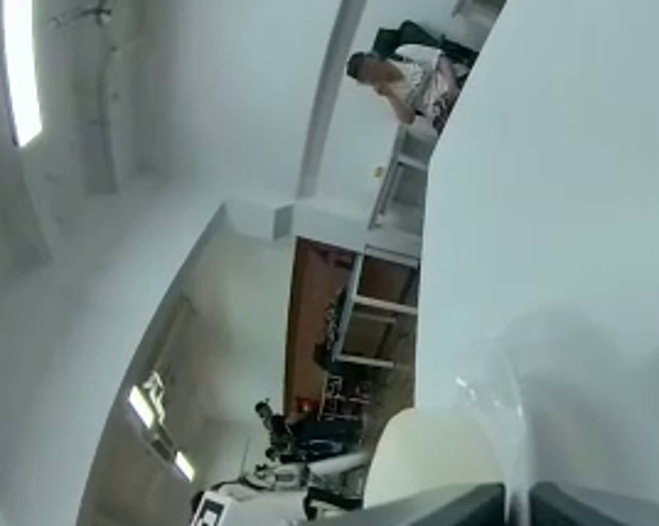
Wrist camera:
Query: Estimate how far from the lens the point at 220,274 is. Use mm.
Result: 4321 millimeters
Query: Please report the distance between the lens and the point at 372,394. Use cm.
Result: 468 centimeters
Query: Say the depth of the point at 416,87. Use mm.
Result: 2336 millimeters
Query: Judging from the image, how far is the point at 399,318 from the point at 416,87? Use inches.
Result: 101 inches
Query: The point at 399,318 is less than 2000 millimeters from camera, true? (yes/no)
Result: No
